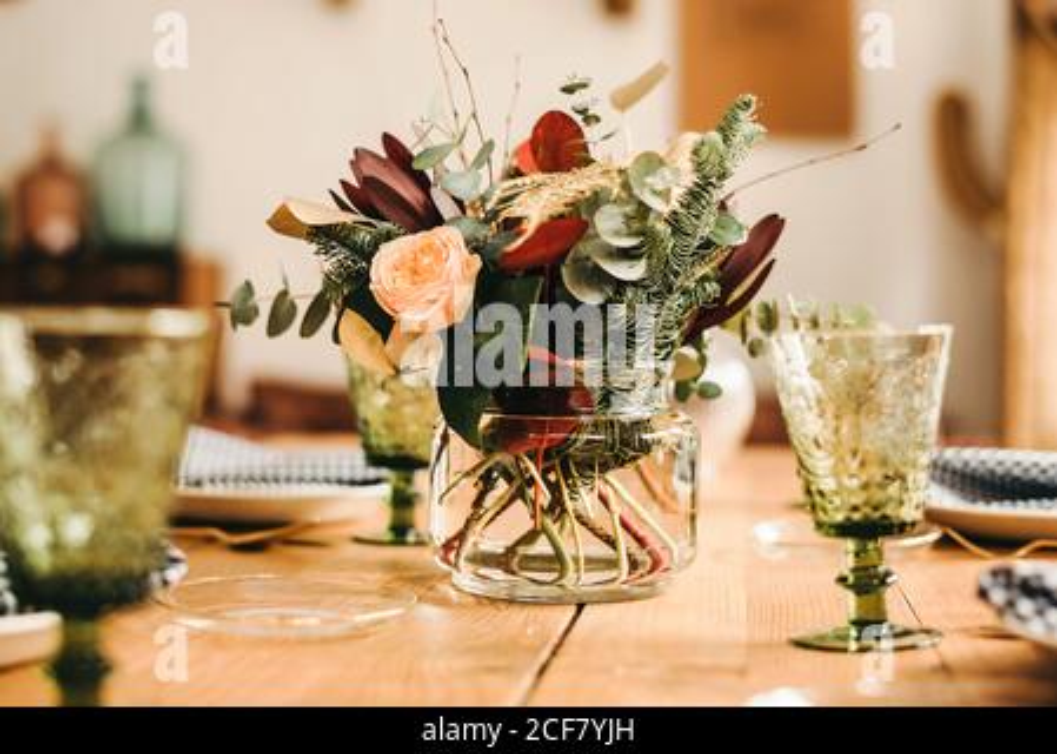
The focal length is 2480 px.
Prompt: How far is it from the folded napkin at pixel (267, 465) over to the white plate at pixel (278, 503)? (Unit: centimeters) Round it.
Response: 15 cm

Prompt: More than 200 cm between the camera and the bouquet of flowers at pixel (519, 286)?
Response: no

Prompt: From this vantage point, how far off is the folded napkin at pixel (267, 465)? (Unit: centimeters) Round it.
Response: 169 cm

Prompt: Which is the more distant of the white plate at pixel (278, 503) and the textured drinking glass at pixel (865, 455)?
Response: the white plate

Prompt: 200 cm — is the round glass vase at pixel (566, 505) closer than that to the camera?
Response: yes

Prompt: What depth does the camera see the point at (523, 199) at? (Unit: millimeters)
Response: 1271 mm

